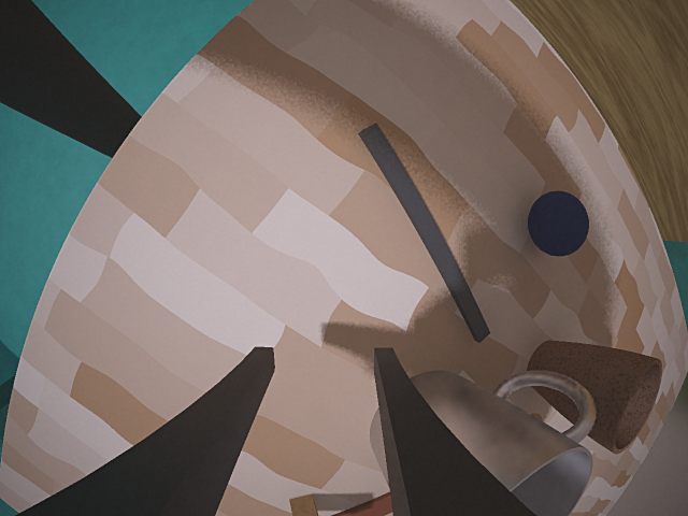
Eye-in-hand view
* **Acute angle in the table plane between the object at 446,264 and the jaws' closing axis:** 57°
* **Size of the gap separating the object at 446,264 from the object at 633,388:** 56mm
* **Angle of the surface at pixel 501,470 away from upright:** 0°
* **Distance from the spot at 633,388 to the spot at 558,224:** 107mm
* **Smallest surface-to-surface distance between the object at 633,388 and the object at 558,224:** 65mm
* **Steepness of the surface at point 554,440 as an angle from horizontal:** 90°
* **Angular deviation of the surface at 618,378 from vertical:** 3°
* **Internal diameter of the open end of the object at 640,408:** 58mm
